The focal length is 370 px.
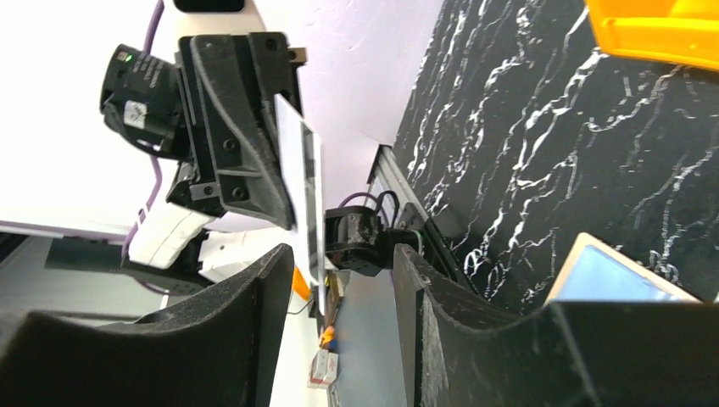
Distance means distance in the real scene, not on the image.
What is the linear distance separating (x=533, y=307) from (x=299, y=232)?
25.6 centimetres

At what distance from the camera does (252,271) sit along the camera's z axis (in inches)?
4.31

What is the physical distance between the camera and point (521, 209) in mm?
364

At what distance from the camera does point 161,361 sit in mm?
50

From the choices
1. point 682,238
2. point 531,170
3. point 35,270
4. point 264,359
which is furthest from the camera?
point 35,270

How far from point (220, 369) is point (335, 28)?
2.186 ft

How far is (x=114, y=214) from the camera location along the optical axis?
0.760 metres

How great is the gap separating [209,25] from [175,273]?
0.385 meters

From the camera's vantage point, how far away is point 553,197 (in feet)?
1.075

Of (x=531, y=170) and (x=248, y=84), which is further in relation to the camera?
(x=531, y=170)

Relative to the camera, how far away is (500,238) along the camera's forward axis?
0.386 meters

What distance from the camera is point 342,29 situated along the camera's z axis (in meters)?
0.644

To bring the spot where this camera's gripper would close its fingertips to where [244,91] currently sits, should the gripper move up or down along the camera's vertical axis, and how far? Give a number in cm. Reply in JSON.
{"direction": "up", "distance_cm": 8.1}

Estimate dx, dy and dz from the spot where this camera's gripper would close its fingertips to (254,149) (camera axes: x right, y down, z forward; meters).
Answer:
(-0.045, -0.046, 0.034)

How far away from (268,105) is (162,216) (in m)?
0.264

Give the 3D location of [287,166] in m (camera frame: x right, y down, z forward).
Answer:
(-0.033, -0.018, 0.167)

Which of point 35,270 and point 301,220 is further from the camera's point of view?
point 35,270

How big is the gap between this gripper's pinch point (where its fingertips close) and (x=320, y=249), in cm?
1.1

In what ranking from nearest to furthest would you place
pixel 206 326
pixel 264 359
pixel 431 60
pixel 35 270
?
pixel 206 326 → pixel 264 359 → pixel 431 60 → pixel 35 270

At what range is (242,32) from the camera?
0.718 ft

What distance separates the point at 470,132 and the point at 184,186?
34.4 centimetres

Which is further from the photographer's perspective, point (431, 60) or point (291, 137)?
point (431, 60)

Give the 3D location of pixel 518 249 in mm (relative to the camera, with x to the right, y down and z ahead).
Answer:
(155, 42, 358)

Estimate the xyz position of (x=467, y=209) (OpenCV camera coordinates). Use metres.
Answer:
(0.133, 0.003, 0.454)

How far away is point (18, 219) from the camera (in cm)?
73.3

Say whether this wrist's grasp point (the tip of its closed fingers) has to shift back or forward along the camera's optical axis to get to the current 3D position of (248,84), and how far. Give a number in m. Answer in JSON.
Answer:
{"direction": "forward", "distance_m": 0.055}
